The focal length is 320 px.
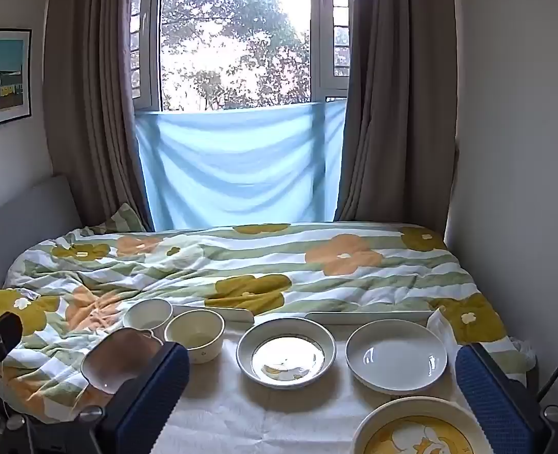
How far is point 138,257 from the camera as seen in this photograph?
1.32 metres

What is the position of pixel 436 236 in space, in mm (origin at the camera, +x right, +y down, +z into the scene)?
(732, 35, 1346)

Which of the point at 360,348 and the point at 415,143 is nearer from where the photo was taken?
the point at 360,348

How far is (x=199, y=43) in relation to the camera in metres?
1.61

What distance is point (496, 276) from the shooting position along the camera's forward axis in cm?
101.8

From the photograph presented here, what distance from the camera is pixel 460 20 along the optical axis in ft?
3.98

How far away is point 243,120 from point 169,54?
0.66 m

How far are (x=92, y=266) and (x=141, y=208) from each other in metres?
0.73

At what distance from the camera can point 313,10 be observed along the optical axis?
4.895 ft

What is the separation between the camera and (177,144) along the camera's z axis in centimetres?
174.8

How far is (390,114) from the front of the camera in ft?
4.81

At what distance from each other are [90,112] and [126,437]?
194.9 cm

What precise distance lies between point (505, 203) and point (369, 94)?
0.84 m

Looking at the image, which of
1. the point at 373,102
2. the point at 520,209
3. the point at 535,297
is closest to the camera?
the point at 535,297

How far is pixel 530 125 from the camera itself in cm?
78.6

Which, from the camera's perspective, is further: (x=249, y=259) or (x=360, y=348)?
(x=249, y=259)

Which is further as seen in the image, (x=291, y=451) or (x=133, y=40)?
(x=133, y=40)

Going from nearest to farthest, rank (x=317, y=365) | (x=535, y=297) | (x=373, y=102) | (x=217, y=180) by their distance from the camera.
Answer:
(x=317, y=365) < (x=535, y=297) < (x=373, y=102) < (x=217, y=180)

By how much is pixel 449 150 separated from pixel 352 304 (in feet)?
3.41

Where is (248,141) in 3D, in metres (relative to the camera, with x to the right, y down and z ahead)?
(-0.179, -0.485, 1.742)

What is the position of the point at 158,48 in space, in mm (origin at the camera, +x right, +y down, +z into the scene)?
(-762, -1087, 1594)

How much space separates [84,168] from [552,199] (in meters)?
2.27

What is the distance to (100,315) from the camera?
99.9 centimetres
